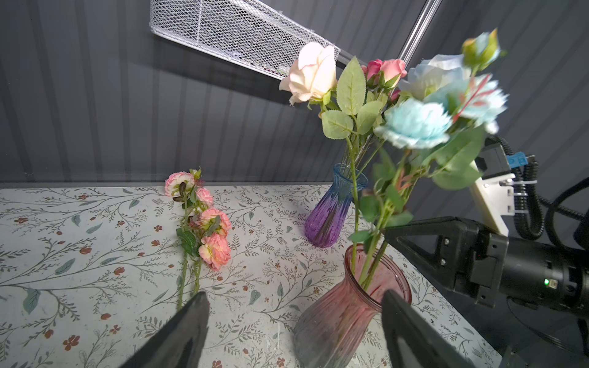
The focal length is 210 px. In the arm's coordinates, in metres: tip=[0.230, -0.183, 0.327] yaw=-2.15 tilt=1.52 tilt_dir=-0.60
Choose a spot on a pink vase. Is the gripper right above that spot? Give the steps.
Pink vase: pixel (337, 318)
Spot straight below the gripper: below the image
Offset right in the image ≈ 0.133 m
Offset up in the image ≈ 0.113 m
Image right, in the arm's axes = (cos(yaw), sin(yaw)) = (cos(-2.15), sin(-2.15)) = (-0.547, -0.837)
Image up, in the arm's axes = (-sin(yaw), cos(yaw)) = (0.837, -0.547)
Move = offset right × image right + offset up × image up = 0.133 × (-0.547, -0.837) + 0.113 × (0.837, -0.547) = (0.022, -0.173) m
Target = tip + move = (0.230, -0.183) + (0.022, -0.173) = (0.252, -0.356) m
Distance to move = √(0.022² + (-0.173)²) = 0.174 m
Lined up (within 0.02 m)? 0.174 ≥ 0.02, so no
